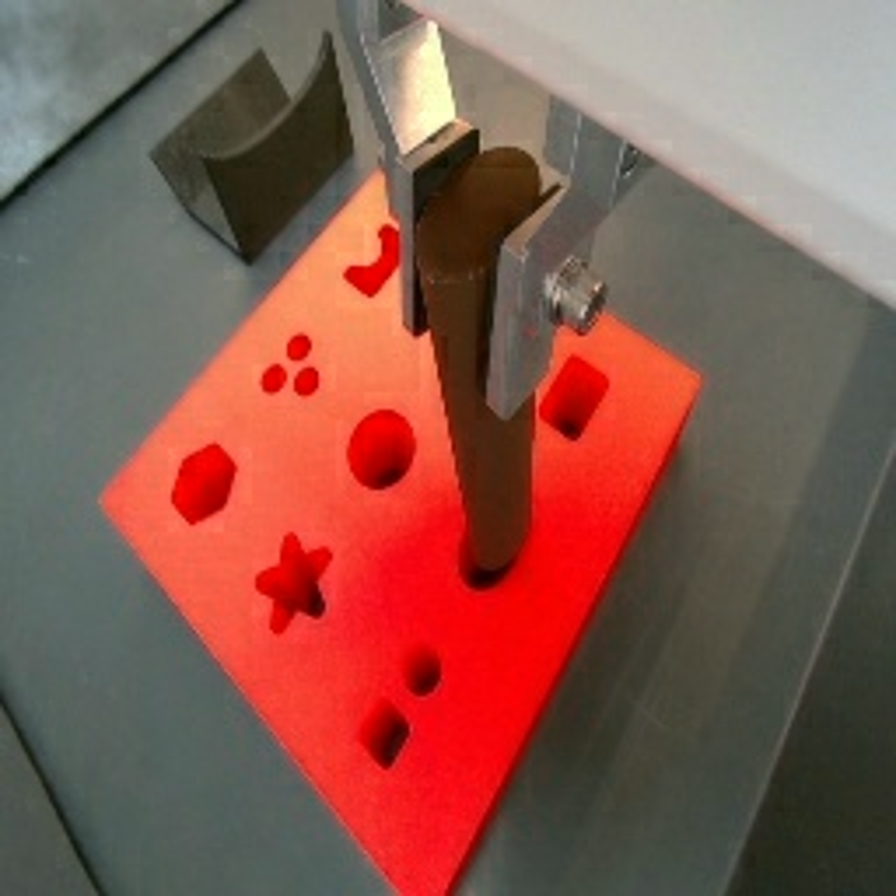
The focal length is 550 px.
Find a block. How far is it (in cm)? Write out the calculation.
Location: (208, 561)
Endpoints: (177, 406), (573, 646)
Size in pixels = √((573 - 177)² + (646 - 406)²) = 463 px
True size ≈ 23.0 cm
Distance from the camera = focal length · true size / size in pixels = 550 · 23.0 / 463 = 27.3 cm
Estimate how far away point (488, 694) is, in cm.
23.2
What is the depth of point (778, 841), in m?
0.228
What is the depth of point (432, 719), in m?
0.230
